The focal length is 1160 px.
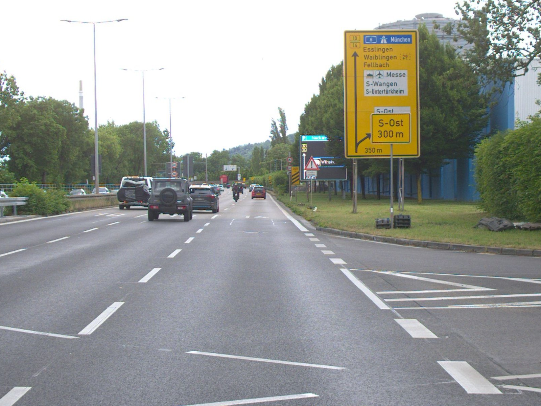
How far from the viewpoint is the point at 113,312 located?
44.5 ft

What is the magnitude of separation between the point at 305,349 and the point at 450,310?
372 centimetres

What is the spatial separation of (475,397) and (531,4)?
37329mm

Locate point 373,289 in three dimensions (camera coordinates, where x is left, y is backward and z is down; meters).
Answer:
(-1.49, -16.80, 1.25)

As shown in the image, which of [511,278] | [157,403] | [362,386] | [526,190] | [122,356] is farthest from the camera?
[526,190]

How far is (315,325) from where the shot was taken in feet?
41.4

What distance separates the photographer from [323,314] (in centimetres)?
1374

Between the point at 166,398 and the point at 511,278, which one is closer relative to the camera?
the point at 166,398

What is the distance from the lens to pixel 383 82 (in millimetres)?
50244

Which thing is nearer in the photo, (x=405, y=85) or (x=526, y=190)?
(x=526, y=190)

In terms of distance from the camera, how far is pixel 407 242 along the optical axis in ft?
97.5

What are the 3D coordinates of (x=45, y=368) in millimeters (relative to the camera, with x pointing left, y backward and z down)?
(1872, -9639, 1365)

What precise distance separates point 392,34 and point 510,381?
1651 inches

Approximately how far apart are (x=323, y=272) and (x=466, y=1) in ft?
73.3

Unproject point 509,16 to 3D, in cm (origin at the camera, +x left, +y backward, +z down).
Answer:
(-832, -4031, -646)

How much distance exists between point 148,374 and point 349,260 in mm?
13873

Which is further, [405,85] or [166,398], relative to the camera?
[405,85]

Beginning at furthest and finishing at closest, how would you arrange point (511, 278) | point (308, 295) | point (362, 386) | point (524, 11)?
1. point (524, 11)
2. point (511, 278)
3. point (308, 295)
4. point (362, 386)

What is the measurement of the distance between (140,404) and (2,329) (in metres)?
4.14

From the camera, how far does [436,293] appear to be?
16.3 m

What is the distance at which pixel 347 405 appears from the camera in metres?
8.23

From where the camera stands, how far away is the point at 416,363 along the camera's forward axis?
1009 cm

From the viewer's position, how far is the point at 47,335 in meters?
11.6
